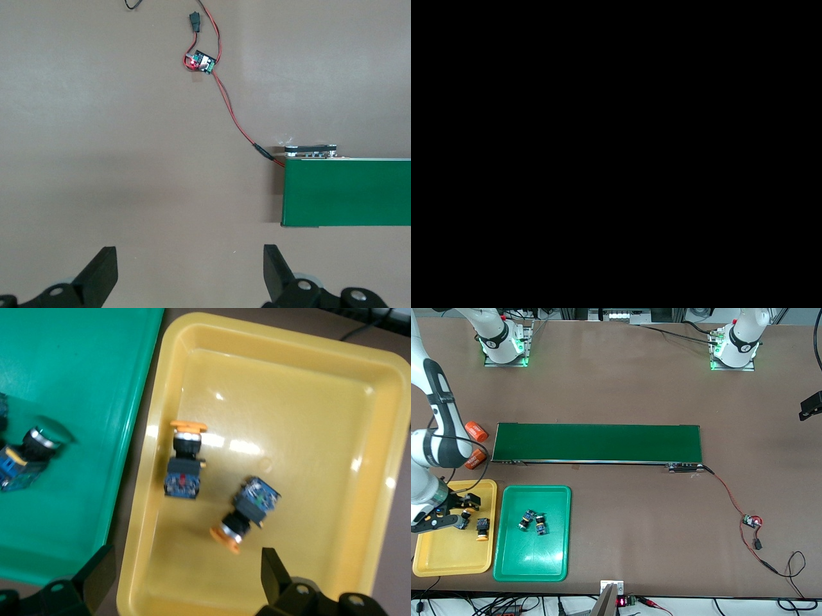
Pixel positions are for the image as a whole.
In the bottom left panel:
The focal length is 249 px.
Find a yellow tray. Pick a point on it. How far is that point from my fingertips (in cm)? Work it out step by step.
Where the fingertips would meet: at (190, 553), depth ≈ 16.4 cm
Yellow tray: at (359, 424), depth ≈ 28.3 cm
Forward = object depth − fingertip depth = 28.3 − 16.4 = 11.9 cm
Right of the fingertips ≈ 18.7 cm
Down from the fingertips ≈ -10.4 cm
Distance = √(forward² + right² + down²) = √(11.9² + 18.7² + (-10.4)²) = 24.5 cm
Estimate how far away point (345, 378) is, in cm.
27.8
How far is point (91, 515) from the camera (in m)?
0.276
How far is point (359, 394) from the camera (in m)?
0.282
